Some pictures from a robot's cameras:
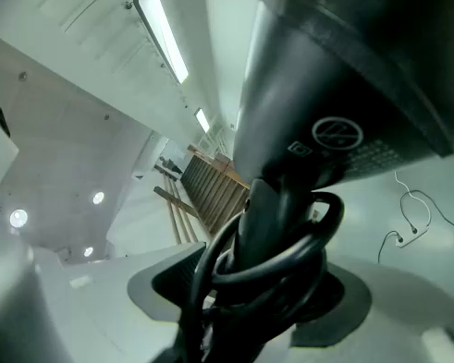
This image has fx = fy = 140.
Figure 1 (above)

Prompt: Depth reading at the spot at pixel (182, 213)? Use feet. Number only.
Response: 11.0

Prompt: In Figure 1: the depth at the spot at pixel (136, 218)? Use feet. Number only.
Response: 8.0

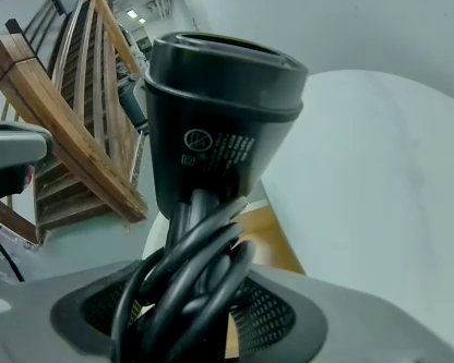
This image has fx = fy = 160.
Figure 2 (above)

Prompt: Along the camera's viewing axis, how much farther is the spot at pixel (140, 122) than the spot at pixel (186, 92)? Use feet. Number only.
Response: 5.7

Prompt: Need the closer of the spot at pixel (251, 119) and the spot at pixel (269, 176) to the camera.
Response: spot at pixel (251, 119)

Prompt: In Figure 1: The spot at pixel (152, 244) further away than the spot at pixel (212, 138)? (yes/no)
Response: No

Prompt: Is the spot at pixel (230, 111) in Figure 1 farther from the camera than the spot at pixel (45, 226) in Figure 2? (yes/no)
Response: Yes

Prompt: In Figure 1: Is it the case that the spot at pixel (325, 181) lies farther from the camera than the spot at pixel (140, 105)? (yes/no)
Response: No

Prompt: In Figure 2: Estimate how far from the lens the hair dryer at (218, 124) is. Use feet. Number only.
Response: 0.2

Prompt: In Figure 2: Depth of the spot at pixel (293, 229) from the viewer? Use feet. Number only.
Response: 0.5

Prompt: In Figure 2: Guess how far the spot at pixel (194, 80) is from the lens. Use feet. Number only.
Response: 0.2

